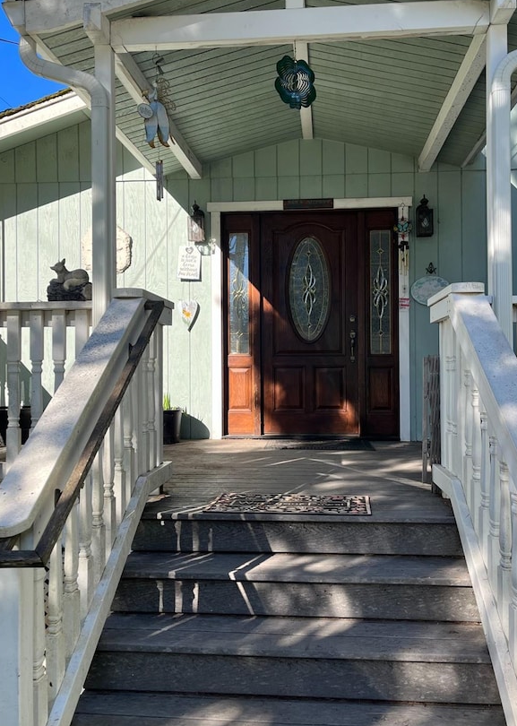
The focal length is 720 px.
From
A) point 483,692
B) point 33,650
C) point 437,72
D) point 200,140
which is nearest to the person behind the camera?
point 33,650

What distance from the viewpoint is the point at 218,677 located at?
98.8 inches

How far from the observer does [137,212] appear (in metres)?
6.06

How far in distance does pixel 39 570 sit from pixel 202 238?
4209 millimetres

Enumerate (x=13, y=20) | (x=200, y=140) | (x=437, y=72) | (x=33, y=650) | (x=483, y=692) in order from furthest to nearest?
(x=200, y=140) > (x=437, y=72) > (x=13, y=20) > (x=483, y=692) > (x=33, y=650)

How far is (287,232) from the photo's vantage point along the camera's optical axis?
6.06m

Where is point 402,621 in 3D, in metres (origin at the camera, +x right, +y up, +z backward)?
(0.54, -0.97, -2.72)

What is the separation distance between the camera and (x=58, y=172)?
19.7 ft

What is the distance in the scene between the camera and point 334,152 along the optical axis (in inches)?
234

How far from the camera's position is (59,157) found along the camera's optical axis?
601cm

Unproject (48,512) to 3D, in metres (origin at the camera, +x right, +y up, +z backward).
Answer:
(-0.64, -0.46, -2.21)

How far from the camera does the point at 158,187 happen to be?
3846 mm

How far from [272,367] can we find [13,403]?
3.07m

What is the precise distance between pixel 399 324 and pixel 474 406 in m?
3.20

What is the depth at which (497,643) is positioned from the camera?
2.38m

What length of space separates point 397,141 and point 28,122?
9.51 ft

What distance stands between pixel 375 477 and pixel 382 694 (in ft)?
5.70

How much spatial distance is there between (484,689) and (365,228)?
4.20 m

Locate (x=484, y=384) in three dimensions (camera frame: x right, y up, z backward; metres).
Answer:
(0.79, -0.07, -2.52)

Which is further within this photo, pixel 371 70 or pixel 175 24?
pixel 371 70

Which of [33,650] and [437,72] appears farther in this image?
[437,72]

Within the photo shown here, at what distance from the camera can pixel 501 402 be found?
2340mm

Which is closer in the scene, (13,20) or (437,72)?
(13,20)
